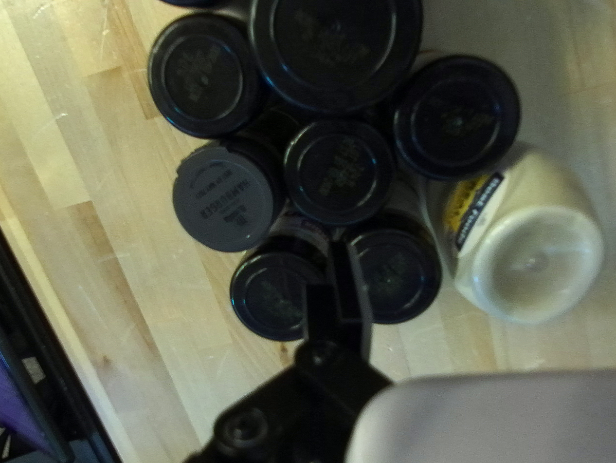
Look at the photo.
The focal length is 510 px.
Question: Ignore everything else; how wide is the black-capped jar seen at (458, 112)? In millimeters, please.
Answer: Close to 43 millimeters.

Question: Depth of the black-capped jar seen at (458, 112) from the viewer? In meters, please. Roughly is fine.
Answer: Looks like 0.18 meters.

